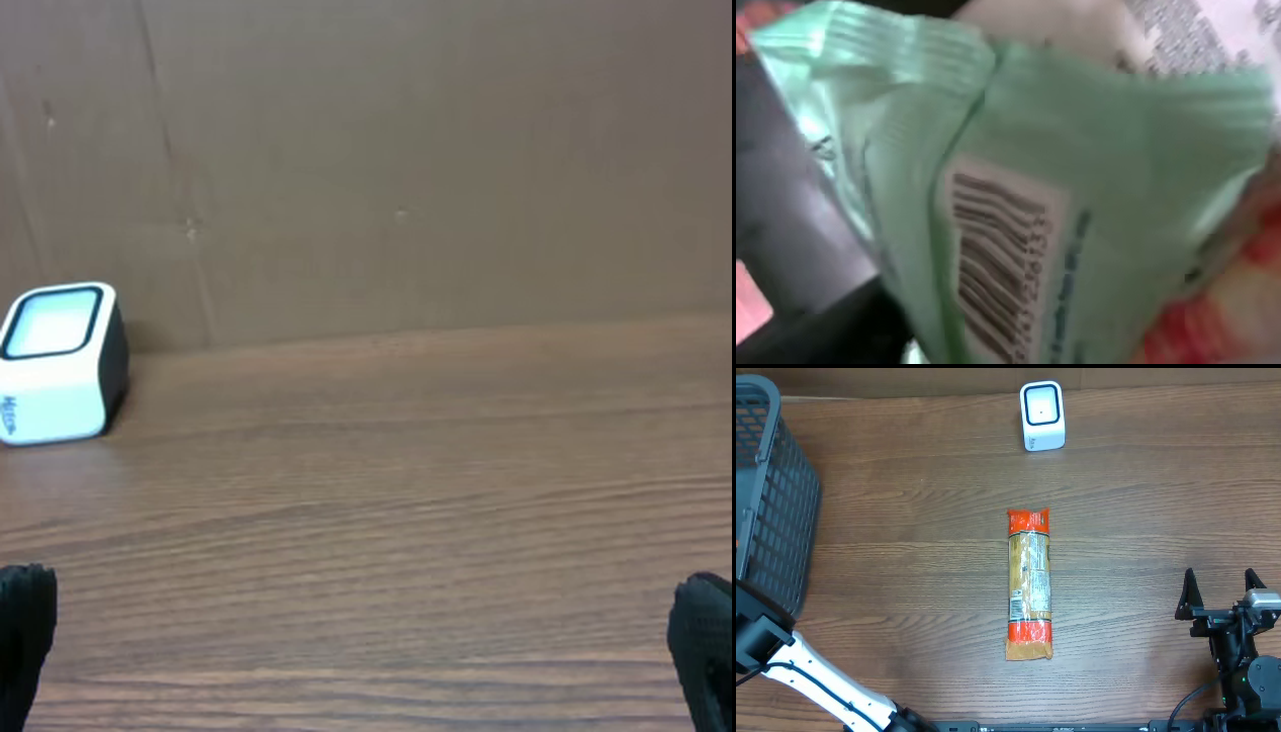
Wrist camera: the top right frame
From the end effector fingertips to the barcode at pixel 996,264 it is 3.9 cm.
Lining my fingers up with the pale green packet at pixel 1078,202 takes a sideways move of 0.3 cm to the right.
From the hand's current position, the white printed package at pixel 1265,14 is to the right.
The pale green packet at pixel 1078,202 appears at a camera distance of 5.8 cm.
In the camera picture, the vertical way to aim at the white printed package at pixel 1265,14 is up.
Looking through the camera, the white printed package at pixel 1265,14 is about 5.6 cm away.
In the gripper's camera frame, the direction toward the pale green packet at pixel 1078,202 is up.
